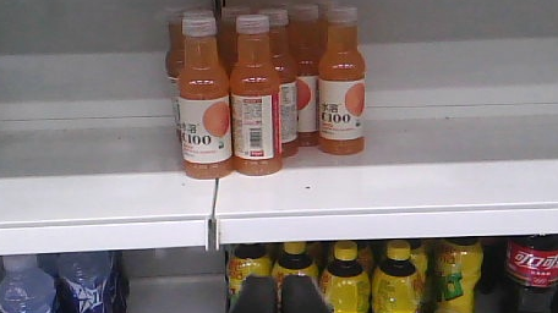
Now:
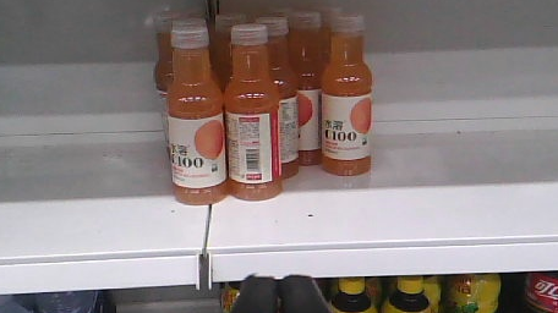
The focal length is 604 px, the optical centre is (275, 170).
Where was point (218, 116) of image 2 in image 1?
[224, 98]
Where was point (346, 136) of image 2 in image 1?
[341, 118]
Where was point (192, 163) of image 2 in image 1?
[201, 140]
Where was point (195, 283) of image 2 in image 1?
[204, 244]
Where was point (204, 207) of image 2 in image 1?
[212, 180]
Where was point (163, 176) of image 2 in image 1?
[174, 155]
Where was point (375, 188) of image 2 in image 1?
[367, 166]
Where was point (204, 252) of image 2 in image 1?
[212, 217]
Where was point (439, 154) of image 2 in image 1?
[428, 136]
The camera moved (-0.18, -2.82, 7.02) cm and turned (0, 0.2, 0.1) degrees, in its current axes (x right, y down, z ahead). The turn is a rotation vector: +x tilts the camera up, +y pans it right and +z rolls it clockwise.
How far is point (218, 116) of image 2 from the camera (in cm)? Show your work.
Match in image 1: (224, 98)
Lens distortion: small
With the camera's turn undone = (224, 98) rotated by (0, -0.2, -0.1) degrees = (222, 98)
Shift in y = 98 - 116 = -18 px
Pixels from centre = 98 - 170 = -72 px
Depth = (focal length * move down - pixels from centre * move ahead) / shift = (604 * (-2.82) - (-72) * 7.02) / (-18) = (-1703.28 - (-505.44)) / (-18) = -1197.84 / (-18) = 66.5 cm
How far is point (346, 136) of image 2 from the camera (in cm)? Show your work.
Match in image 1: (341, 118)
Lens distortion: small
With the camera's turn undone = (341, 118) rotated by (0, -0.2, -0.1) degrees = (339, 118)
Shift in y = 118 - 136 = -18 px
Pixels from centre = 118 - 170 = -52 px
Depth = (focal length * move down - pixels from centre * move ahead) / shift = (604 * (-2.82) - (-52) * 7.02) / (-18) = (-1703.28 - (-365.04)) / (-18) = -1338.24 / (-18) = 74.3 cm
